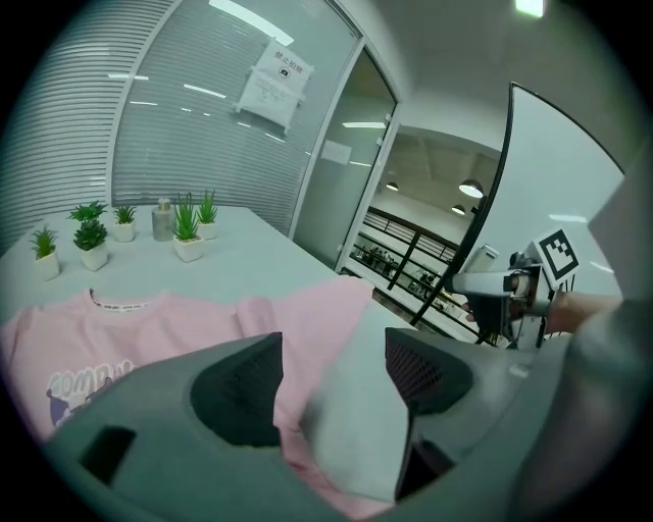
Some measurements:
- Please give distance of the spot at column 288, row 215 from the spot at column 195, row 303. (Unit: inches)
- Approx. 40.0 in.
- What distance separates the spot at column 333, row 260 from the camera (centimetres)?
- Approx. 210.6 cm.
